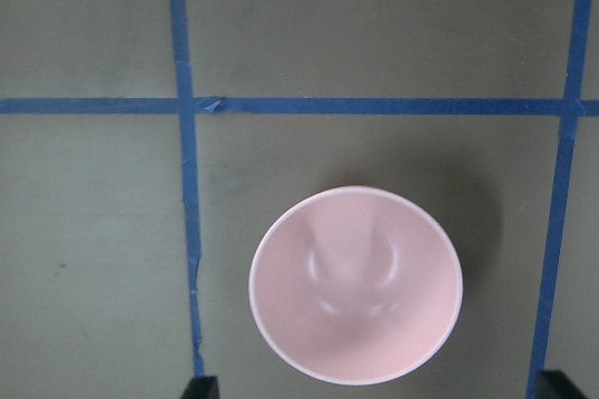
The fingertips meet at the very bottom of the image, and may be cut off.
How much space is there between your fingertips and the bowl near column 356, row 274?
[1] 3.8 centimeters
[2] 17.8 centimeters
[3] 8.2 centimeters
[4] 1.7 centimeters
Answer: 2
